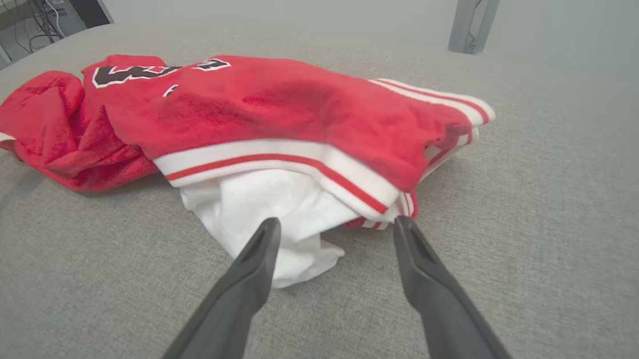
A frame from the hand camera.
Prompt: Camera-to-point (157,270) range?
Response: Looks like 170mm.

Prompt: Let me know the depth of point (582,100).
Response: 245mm from the camera.

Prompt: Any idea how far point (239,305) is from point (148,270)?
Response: Roughly 133mm.

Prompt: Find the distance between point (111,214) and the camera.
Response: 201mm, roughly.

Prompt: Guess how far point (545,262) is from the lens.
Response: It's 142mm away.

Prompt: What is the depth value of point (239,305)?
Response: It's roughly 70mm from the lens.

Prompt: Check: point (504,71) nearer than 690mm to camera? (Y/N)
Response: Y

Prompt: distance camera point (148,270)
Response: Roughly 171mm from the viewpoint.

